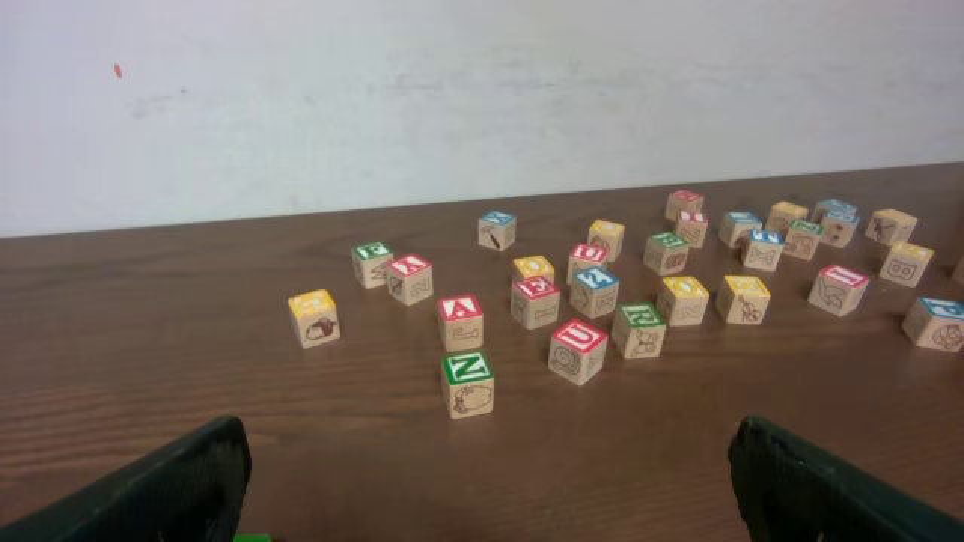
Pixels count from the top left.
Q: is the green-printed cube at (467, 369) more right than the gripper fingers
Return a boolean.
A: False
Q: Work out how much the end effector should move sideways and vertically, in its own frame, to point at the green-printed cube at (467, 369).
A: Left: 11 mm, down: 122 mm
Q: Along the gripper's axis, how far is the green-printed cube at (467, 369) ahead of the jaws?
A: 184 mm
